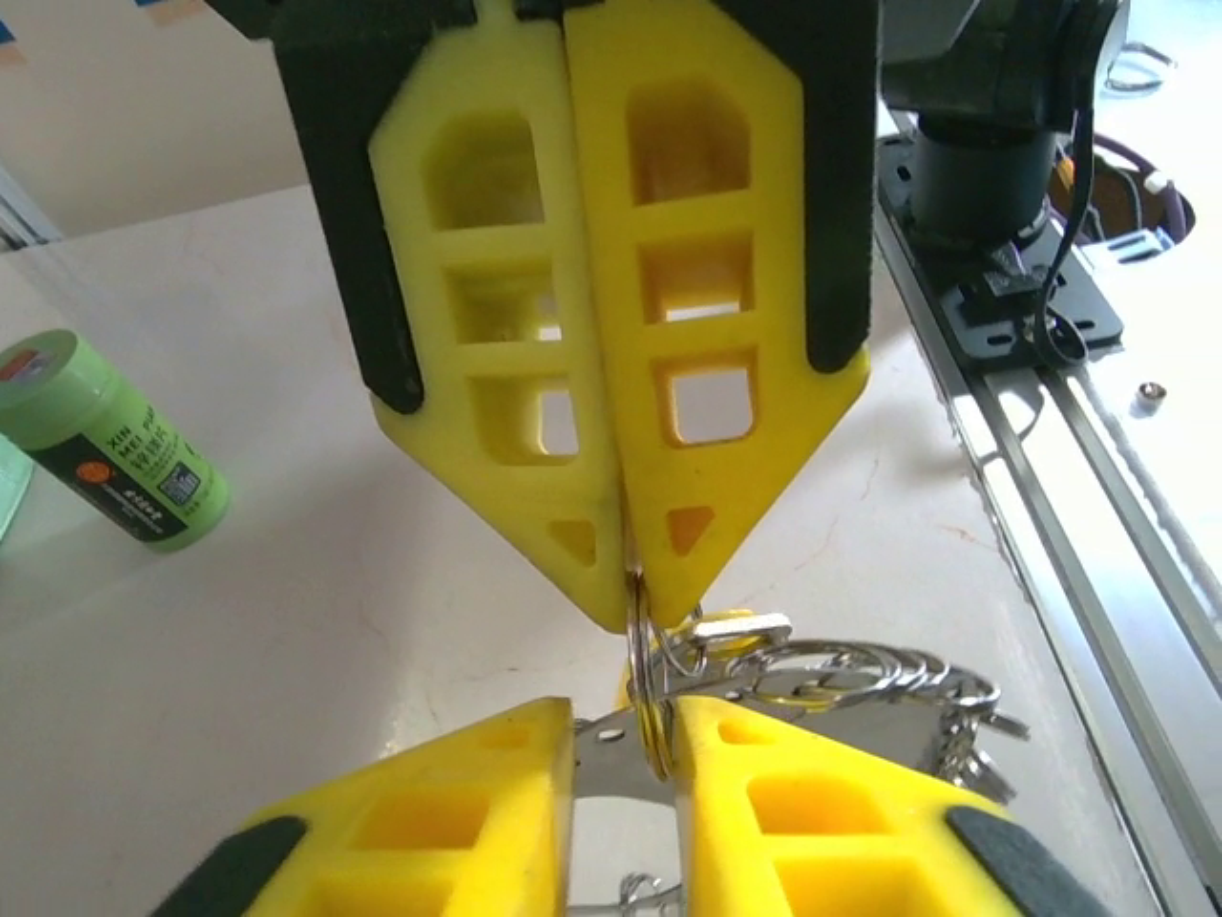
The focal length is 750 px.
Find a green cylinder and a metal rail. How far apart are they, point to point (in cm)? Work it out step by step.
Green cylinder: at (115, 446), depth: about 32.8 cm
Metal rail: at (1032, 440), depth: about 30.8 cm
Gap in the image plane: about 39.2 cm
Depth gap = 32.8 - 30.8 = 2.0 cm
Distance = sqrt(gap in the image plane^2 + depth gap^2) = sqrt(39.2^2 + 2.0^2) = 39.3 cm
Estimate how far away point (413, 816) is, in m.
0.07
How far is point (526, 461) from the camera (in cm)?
8.2
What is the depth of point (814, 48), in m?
0.06
